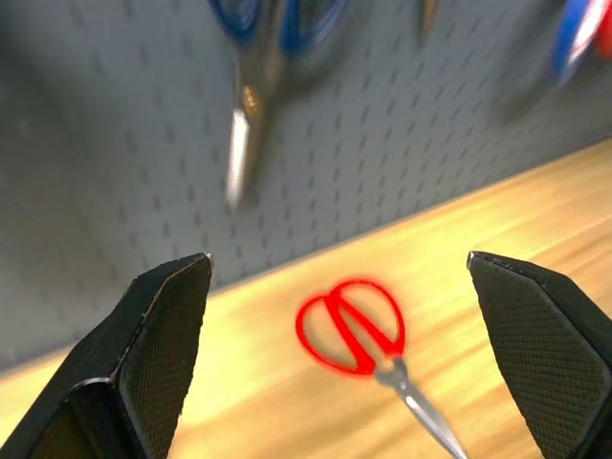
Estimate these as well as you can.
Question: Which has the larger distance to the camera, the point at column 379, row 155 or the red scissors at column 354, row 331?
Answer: point at column 379, row 155

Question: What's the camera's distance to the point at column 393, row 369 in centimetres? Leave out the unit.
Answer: 27.1

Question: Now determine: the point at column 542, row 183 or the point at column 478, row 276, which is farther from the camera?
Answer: point at column 542, row 183

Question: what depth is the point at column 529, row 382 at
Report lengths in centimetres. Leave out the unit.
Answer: 7.8

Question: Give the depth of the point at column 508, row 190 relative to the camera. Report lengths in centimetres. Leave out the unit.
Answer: 38.8

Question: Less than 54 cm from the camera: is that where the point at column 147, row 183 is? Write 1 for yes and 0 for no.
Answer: 1

